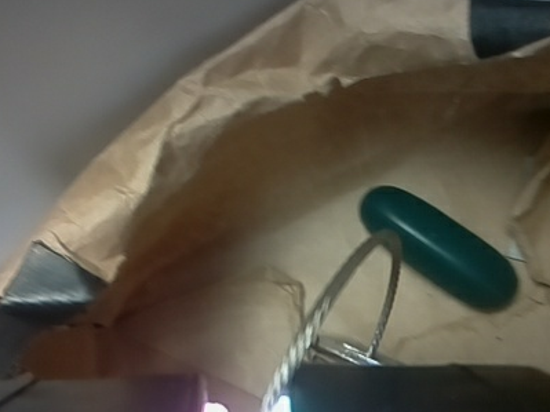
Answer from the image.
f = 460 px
Guess how far the dark green fob is from the lens. Use mm.
=> Around 193 mm
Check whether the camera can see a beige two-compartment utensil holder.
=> No
